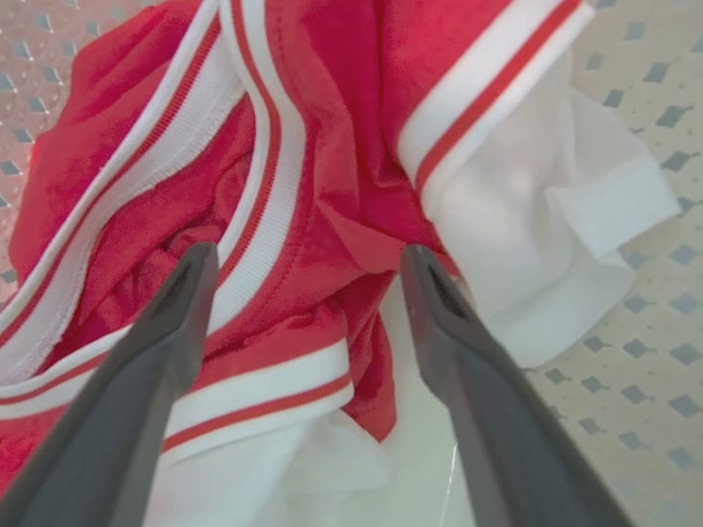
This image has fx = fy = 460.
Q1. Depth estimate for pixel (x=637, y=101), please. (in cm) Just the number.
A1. 14.4

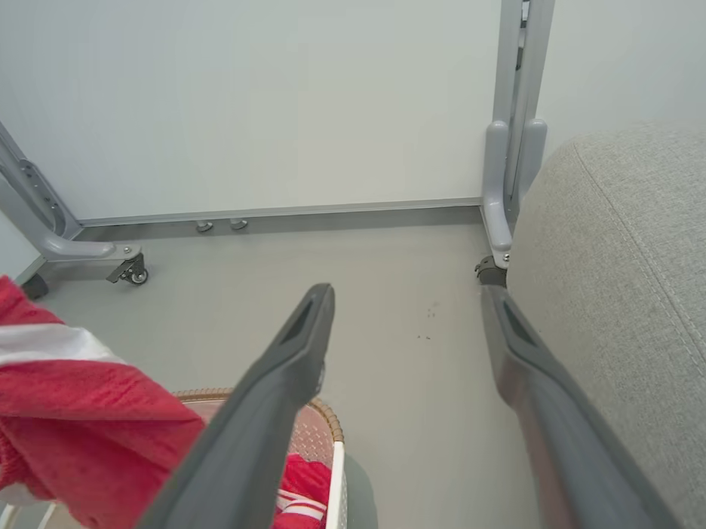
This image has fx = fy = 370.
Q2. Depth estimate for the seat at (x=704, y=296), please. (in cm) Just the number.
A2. 18.9

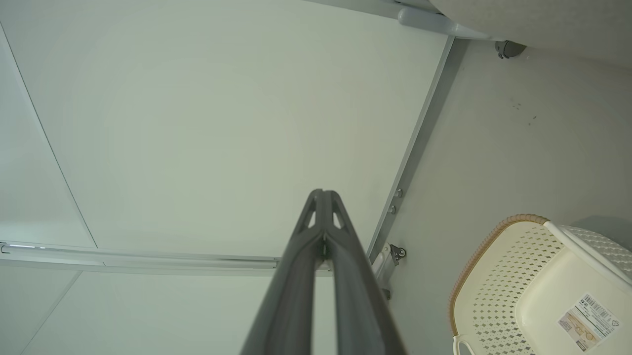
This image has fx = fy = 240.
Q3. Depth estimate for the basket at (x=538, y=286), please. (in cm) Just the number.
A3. 43.0

